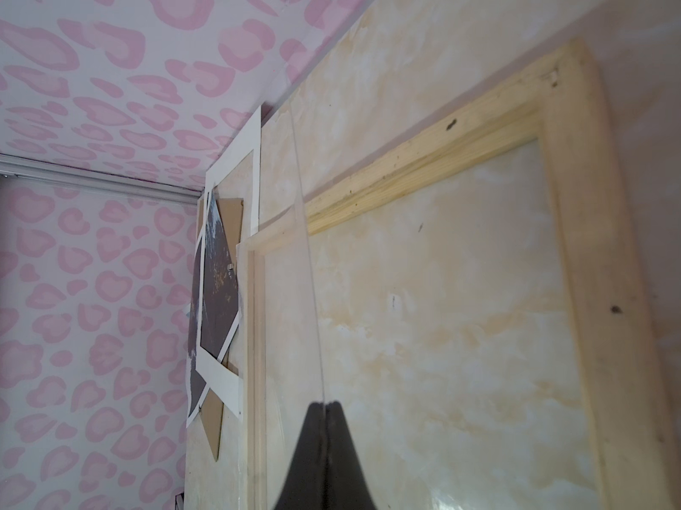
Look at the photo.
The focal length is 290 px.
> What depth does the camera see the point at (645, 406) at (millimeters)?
93 mm from the camera.
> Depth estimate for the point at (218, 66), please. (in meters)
I'd say 0.334 m.
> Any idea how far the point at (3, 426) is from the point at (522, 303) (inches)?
About 35.7 in, straight-line.
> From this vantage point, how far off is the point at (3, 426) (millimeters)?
527 mm.
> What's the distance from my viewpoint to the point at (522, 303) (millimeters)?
About 132 mm from the camera.
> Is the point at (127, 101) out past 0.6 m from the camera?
No.
